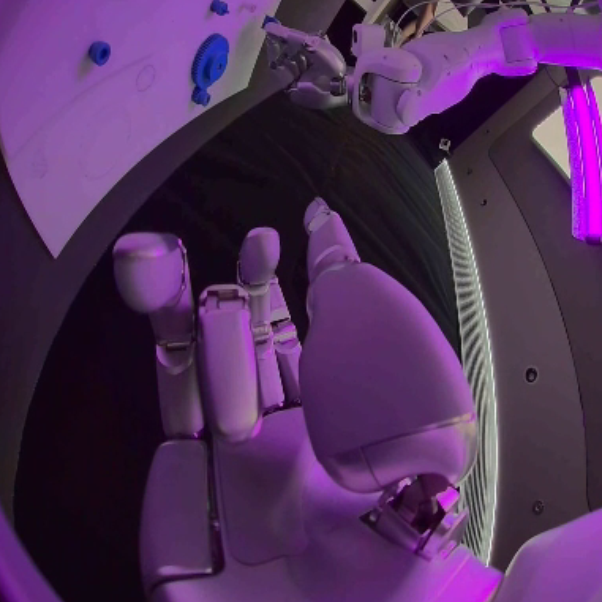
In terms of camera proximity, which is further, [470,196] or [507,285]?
[470,196]

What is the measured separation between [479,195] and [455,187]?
0.40m

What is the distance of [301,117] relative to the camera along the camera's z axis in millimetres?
1178

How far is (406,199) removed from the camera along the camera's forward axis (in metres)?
1.54

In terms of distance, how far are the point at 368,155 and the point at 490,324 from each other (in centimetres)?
139.4

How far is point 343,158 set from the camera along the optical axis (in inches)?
49.57

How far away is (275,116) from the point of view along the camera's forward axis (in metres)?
1.06

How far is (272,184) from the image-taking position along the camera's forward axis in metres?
0.94

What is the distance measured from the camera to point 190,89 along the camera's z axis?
207 millimetres

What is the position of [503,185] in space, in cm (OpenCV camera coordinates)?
(187.5, -83.9, 129.1)

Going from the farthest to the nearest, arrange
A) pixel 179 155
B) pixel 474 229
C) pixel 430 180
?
pixel 430 180 > pixel 474 229 > pixel 179 155

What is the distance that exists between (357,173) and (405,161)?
3.043 feet

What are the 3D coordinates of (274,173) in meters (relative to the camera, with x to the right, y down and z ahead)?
(-0.137, -0.493, 0.954)

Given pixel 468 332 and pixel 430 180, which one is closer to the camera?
pixel 468 332

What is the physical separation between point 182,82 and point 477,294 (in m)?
1.94

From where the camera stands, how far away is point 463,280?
148.8 cm

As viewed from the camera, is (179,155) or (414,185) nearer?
(179,155)

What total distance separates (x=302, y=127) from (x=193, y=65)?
1.17 m

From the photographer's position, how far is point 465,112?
1.72 metres

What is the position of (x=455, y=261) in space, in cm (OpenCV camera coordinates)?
(142.5, -27.5, 162.3)

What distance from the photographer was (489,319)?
1181mm

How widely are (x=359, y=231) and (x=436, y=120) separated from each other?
7.279 ft

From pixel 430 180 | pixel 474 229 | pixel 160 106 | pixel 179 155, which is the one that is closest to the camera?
pixel 160 106
